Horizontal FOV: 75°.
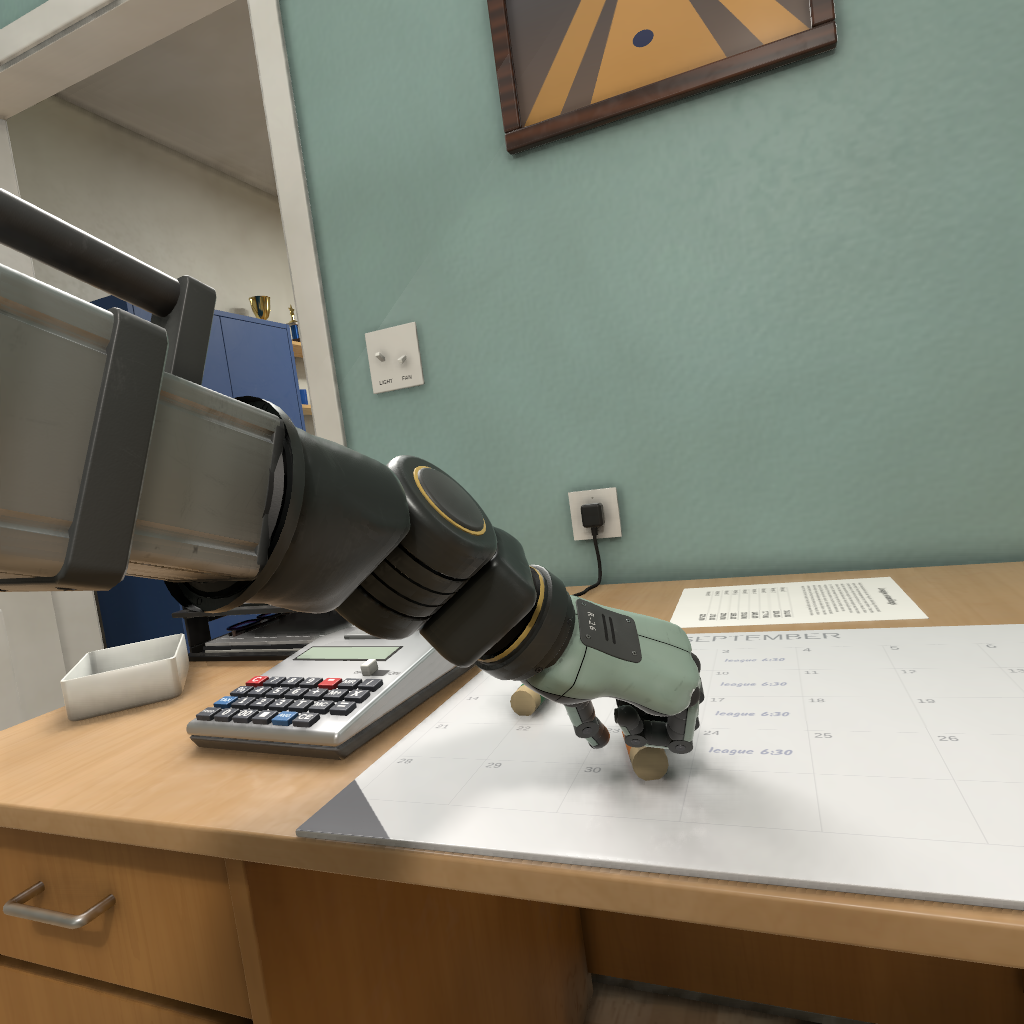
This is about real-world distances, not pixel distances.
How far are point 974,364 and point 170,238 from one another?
3.45 metres

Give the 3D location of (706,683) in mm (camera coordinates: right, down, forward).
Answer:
(176, 156, 600)

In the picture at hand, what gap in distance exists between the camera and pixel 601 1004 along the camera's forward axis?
1179 mm

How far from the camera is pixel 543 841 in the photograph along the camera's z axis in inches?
15.25

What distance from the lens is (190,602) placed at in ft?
0.84

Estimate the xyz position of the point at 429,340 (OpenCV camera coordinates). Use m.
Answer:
(-0.152, -0.316, 1.219)

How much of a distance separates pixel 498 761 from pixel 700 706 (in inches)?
6.96

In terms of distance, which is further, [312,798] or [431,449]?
[431,449]

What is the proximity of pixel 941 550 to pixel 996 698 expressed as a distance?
1.765 feet

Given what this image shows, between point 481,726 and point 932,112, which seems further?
point 932,112

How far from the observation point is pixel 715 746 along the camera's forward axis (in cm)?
47.6

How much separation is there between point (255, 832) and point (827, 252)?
3.317 feet

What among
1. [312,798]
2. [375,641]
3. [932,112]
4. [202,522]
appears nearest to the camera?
[202,522]

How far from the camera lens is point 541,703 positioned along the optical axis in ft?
1.96

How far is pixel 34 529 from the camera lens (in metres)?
0.17

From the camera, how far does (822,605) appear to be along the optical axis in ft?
2.69

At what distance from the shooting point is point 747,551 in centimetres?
105.5

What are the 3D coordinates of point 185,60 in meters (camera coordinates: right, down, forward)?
(-1.306, -1.806, 2.645)

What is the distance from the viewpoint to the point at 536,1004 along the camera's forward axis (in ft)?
3.20

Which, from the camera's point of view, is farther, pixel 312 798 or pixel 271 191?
pixel 271 191

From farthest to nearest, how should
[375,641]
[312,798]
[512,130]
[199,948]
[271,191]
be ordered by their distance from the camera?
1. [271,191]
2. [512,130]
3. [375,641]
4. [199,948]
5. [312,798]

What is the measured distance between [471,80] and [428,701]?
1.04 metres

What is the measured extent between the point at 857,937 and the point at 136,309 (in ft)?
9.39
